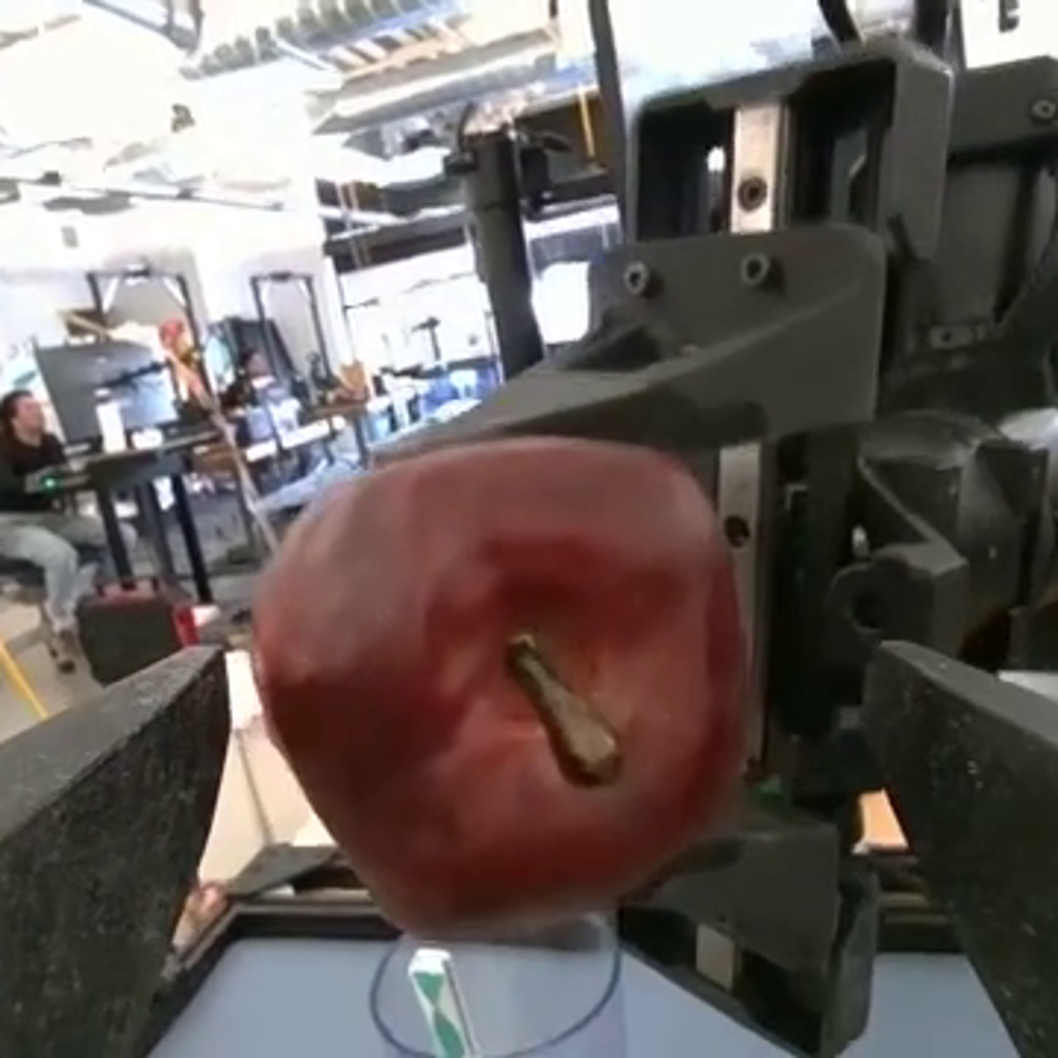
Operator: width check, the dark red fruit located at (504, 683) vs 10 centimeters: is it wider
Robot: nope
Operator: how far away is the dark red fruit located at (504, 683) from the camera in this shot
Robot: 10.0 centimeters from the camera.
